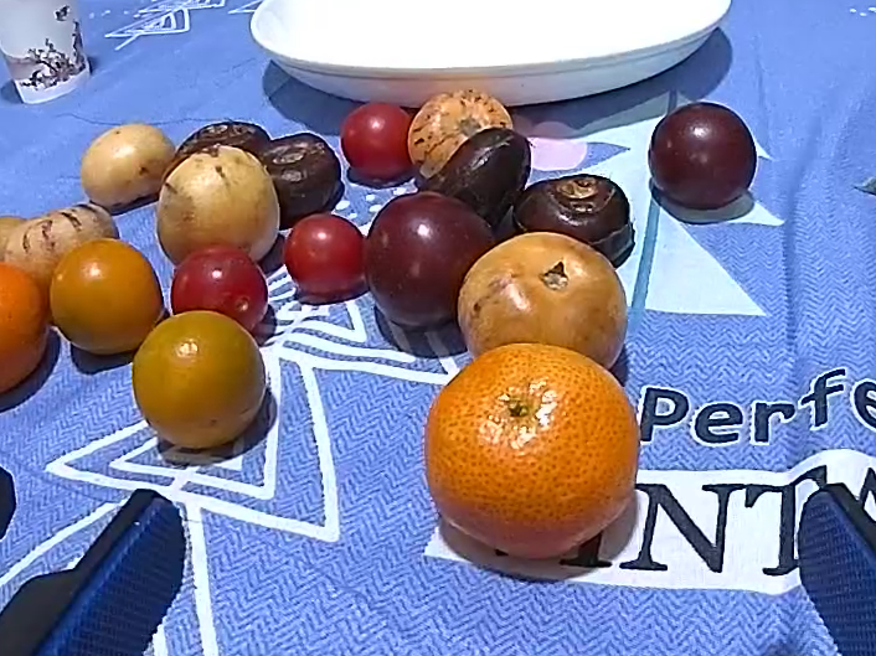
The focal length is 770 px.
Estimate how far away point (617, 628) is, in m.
0.15
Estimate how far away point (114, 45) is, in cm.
50.7
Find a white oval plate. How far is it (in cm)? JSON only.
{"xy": [526, 17], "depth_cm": 42.7}
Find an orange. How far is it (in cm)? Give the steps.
Location: (534, 438)
Endpoints: (424, 451), (638, 451)
Size in pixels = 638 - 424 = 214 px
Real size: about 4.4 cm
Distance = focal length * real size / size in pixels = 770 * 4.4 / 214 = 15.8 cm
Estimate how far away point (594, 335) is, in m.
0.19
